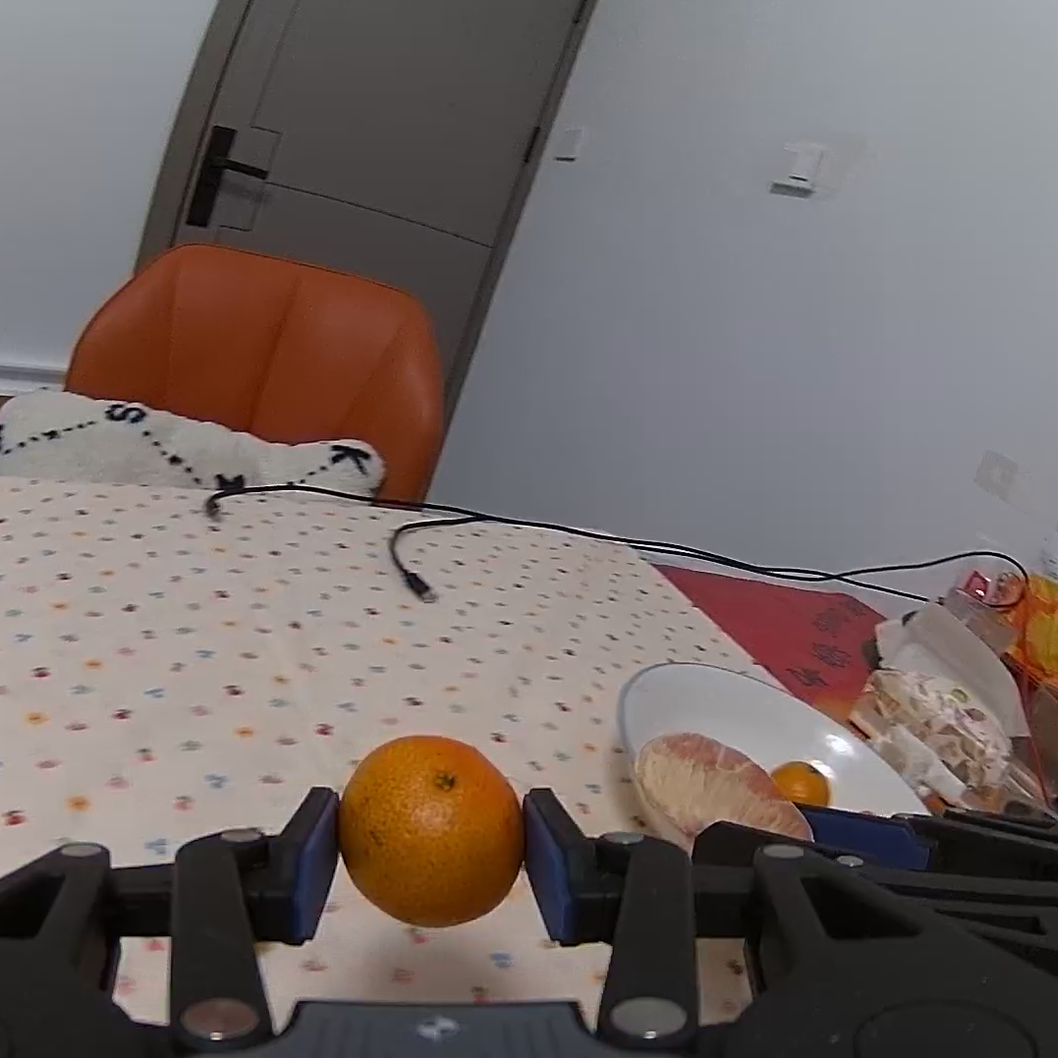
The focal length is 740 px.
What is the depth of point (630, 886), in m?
0.090
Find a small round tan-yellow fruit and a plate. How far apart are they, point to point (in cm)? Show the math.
Small round tan-yellow fruit: at (428, 815), depth ≈ 13.7 cm
Plate: at (755, 718), depth ≈ 40.1 cm
Gap in the image plane ≈ 18.8 cm
Depth gap = 40.1 - 13.7 = 26.4 cm
Distance = √(gap in the image plane² + depth gap²) = √(18.8² + 26.4²) = 32.4 cm
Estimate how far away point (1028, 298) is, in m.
0.652
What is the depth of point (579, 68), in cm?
141.8
